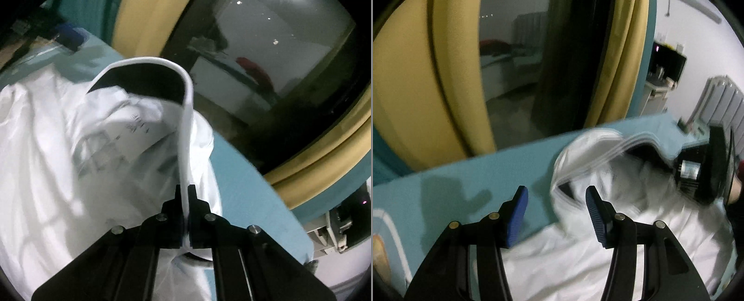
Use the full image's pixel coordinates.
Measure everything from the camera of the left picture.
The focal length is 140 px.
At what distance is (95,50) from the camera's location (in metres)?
0.27

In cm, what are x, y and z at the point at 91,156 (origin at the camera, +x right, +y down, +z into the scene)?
(-10.4, 0.3, 13.8)

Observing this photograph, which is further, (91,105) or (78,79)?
(78,79)

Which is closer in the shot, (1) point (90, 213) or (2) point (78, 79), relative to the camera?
(1) point (90, 213)

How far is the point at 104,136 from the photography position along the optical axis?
149 millimetres

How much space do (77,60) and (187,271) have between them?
44.6 cm

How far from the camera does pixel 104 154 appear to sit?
0.14 meters

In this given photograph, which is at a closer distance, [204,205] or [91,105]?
[204,205]

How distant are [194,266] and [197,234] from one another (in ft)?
0.28

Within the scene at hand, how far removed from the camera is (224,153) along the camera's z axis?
0.24 metres

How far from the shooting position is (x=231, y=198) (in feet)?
0.63

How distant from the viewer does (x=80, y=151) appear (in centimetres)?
13.3

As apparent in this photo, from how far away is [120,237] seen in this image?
60 millimetres

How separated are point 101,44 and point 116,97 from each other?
0.35 metres

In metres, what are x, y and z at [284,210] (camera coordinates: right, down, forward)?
(0.210, 0.116, 0.224)

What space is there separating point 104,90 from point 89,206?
15.3 centimetres

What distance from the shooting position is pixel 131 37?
33.9cm
